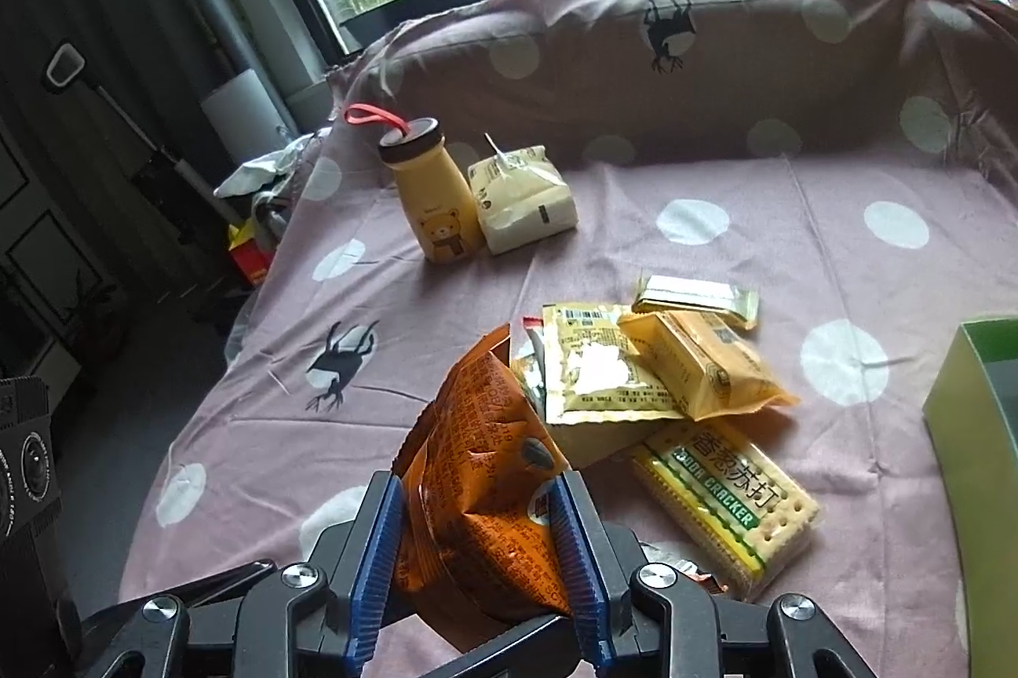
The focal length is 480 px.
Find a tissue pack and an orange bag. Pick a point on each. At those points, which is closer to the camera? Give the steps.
Tissue pack: pixel (527, 202), depth ≈ 42.2 cm
Orange bag: pixel (487, 500), depth ≈ 10.5 cm
Compare the depths: 10.5 < 42.2
Closer: orange bag
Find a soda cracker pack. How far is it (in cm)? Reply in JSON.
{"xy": [731, 500], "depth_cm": 21.1}
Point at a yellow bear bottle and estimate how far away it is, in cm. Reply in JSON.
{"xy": [436, 194], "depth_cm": 43.0}
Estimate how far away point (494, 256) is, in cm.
45.8
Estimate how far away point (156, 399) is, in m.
1.400
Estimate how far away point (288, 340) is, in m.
0.470
